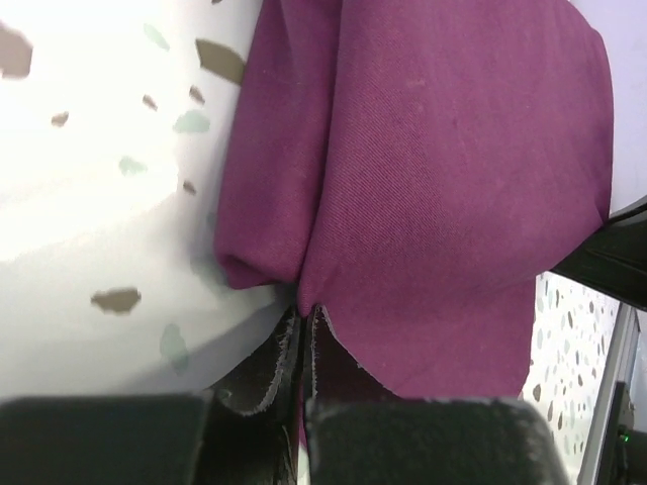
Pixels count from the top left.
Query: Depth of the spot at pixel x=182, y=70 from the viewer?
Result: 13.3 cm
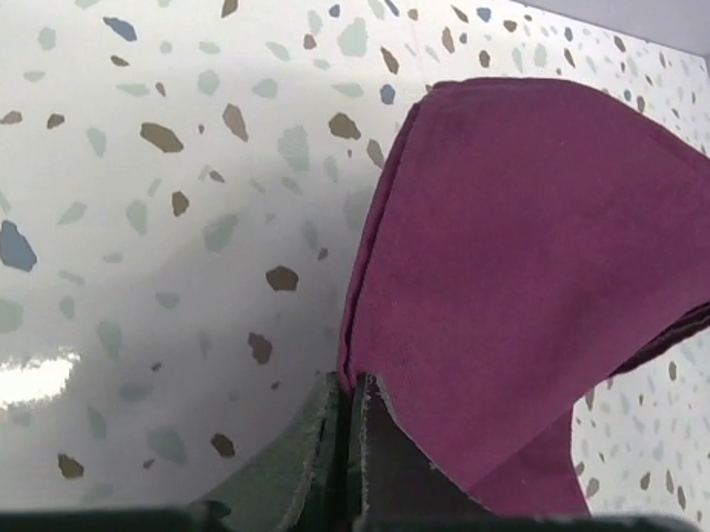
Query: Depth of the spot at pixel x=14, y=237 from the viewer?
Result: 25.0 cm
